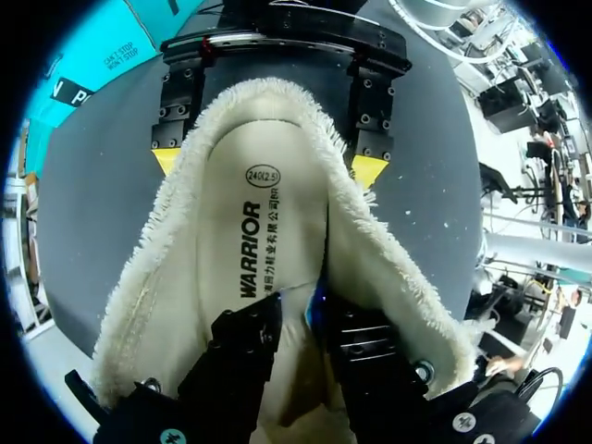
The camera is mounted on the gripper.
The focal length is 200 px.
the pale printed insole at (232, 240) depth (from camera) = 94 mm
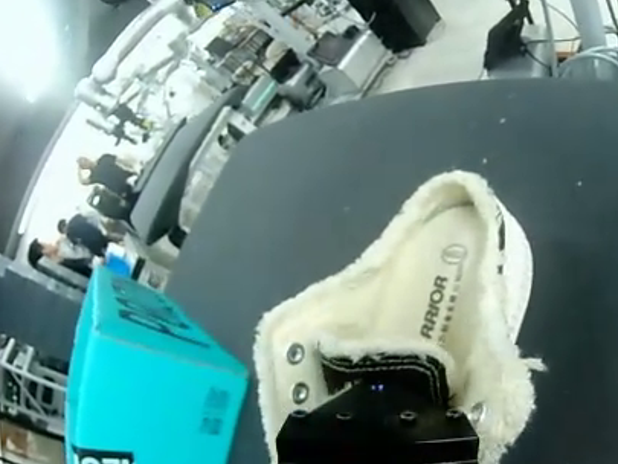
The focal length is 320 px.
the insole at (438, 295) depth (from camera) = 152 mm
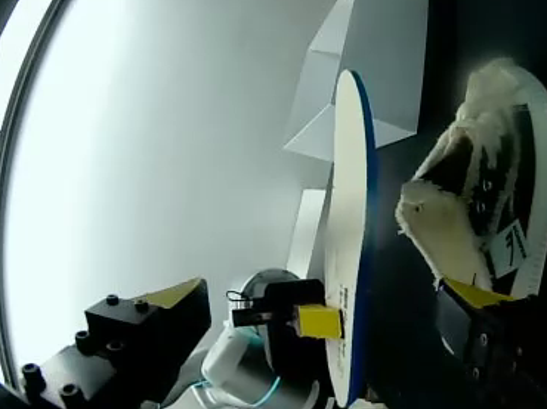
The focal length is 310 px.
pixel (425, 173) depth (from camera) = 228 mm
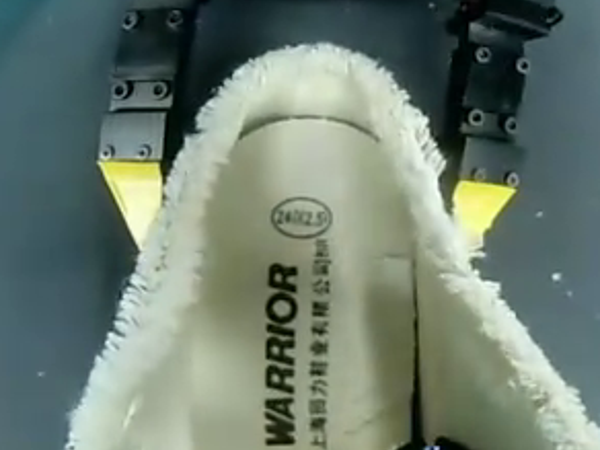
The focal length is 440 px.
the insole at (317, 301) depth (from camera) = 120 mm
